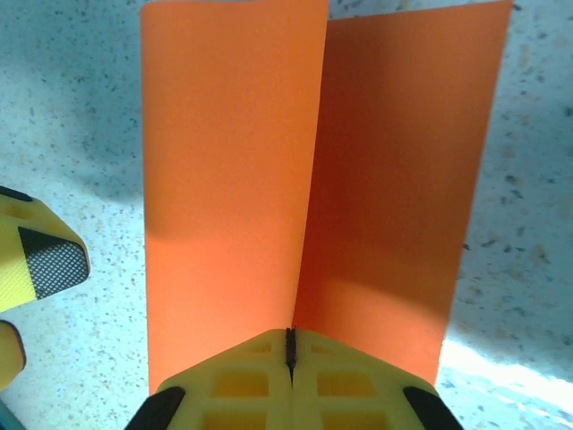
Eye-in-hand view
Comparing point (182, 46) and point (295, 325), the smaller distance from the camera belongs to point (182, 46).
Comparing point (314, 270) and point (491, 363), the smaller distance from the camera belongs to point (491, 363).
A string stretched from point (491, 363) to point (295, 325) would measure 0.061 m.
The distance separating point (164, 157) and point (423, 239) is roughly 0.083 m.
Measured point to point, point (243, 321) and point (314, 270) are 0.030 m apart.
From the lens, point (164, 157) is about 0.112 m away.
